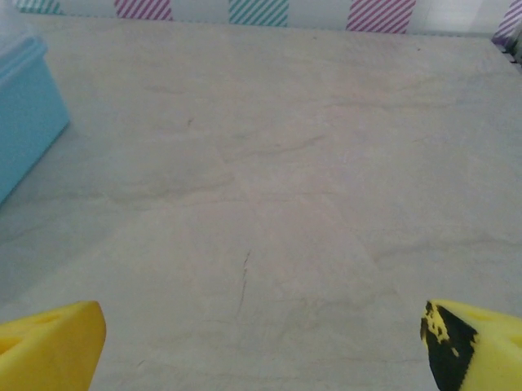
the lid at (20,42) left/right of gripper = left
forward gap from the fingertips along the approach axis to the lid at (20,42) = 7.7 inches
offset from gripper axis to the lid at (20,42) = left by 7.0 inches, then up by 2.8 inches
